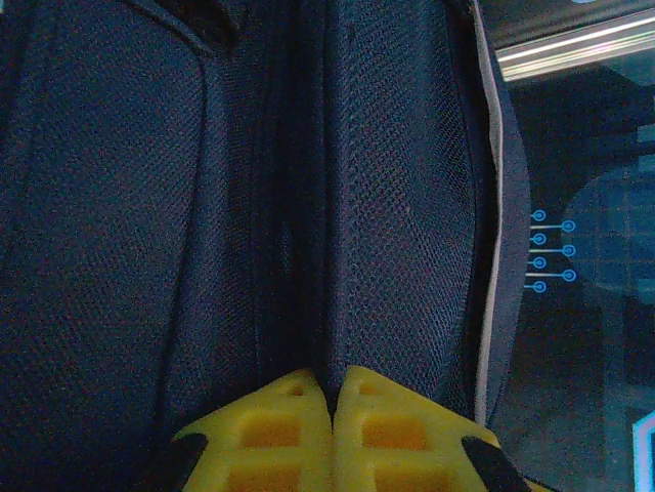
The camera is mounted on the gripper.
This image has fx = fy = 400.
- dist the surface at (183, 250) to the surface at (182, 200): 1.1 cm.
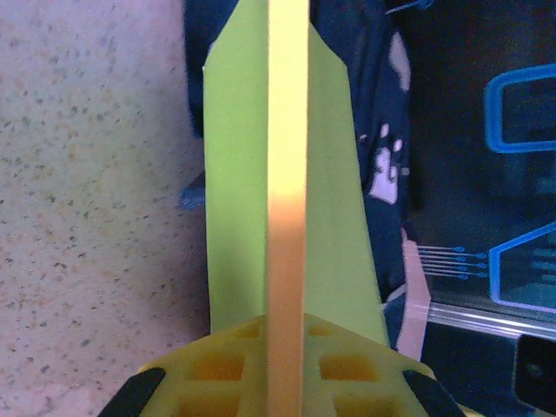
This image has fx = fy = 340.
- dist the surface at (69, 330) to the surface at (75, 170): 7.7 cm.
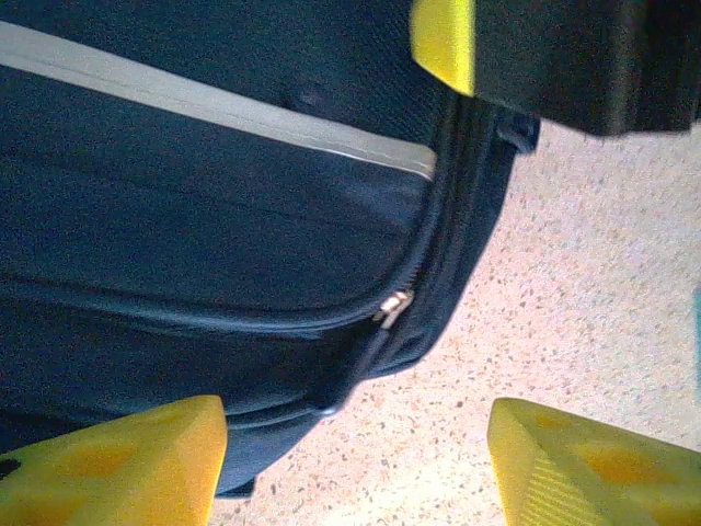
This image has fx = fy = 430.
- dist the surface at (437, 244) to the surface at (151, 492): 10.5 cm.
